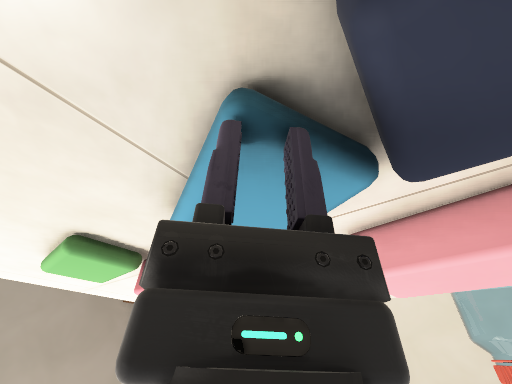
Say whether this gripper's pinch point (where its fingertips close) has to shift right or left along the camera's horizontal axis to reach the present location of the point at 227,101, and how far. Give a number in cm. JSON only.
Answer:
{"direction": "left", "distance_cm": 2.0}

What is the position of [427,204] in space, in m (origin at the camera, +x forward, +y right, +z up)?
(0.239, 0.177, -0.013)

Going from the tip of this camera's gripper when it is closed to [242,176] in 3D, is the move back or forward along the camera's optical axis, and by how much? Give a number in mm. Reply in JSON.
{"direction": "forward", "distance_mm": 29}

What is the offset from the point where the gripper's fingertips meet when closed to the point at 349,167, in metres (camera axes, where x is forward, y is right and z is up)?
(0.023, 0.056, -0.015)

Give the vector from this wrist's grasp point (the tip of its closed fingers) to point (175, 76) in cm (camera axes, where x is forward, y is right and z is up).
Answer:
(1.0, -5.2, 3.8)

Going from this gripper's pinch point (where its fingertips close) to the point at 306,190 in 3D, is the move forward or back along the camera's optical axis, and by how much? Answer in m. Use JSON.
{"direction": "back", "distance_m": 0.031}

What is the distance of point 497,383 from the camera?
4.213 ft

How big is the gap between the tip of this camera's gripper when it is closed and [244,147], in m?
0.014

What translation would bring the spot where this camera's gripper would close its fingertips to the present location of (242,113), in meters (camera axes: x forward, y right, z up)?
(-0.004, -0.011, 0.011)

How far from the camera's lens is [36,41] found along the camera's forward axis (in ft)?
0.406

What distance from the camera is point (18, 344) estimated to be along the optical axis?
4.785 ft

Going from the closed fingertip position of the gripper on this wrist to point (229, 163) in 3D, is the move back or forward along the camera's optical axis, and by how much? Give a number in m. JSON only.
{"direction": "back", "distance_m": 0.026}

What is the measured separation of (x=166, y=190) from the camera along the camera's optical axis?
234mm

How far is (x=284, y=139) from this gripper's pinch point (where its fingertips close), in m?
0.013

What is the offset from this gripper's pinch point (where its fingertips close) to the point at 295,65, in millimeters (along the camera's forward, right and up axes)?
(3, 18, 40)

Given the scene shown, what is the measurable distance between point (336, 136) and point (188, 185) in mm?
115

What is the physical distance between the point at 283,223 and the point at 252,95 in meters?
0.118

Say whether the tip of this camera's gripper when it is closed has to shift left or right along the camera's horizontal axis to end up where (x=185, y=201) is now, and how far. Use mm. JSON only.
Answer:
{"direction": "left", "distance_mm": 63}

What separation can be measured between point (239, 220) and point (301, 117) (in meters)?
0.106

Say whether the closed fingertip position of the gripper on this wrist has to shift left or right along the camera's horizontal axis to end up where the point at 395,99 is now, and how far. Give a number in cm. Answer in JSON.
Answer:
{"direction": "right", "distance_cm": 5.1}
